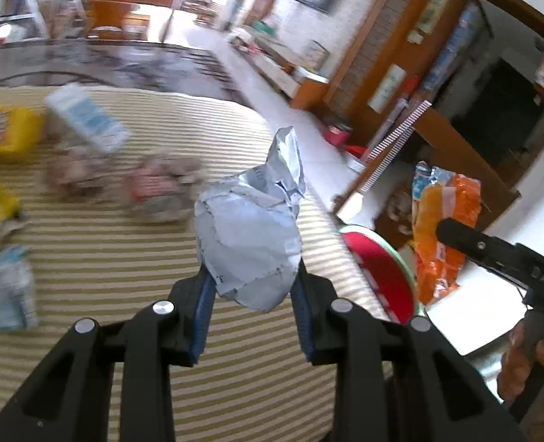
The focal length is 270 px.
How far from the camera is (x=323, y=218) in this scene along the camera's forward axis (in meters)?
0.39

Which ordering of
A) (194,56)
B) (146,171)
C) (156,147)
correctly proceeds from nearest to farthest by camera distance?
(146,171)
(156,147)
(194,56)

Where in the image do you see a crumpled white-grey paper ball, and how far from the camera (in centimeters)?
(251, 238), 10.0 centimeters

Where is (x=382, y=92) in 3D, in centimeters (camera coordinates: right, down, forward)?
(105.6, -116.1, 215.2)

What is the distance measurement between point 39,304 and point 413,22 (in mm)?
2788

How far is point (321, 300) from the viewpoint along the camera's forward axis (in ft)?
0.29

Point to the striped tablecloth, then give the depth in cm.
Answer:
[104,271], 20.6 cm

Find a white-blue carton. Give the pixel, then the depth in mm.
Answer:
(87, 120), 237 mm

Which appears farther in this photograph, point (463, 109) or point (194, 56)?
point (463, 109)

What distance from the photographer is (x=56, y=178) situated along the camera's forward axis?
18.7 centimetres

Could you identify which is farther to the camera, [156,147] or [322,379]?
[156,147]

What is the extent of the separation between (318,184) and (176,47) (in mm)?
1438

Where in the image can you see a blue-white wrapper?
(7,290)

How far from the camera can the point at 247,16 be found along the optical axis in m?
3.55

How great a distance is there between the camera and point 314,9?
2.55 meters

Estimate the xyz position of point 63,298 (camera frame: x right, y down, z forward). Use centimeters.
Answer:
(-17.4, 7.3, 17.1)

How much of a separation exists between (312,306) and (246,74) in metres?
3.22

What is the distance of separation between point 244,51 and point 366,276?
12.400ft

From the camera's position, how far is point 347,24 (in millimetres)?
2242

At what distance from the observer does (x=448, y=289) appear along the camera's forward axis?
0.539 ft

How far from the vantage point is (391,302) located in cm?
53.8
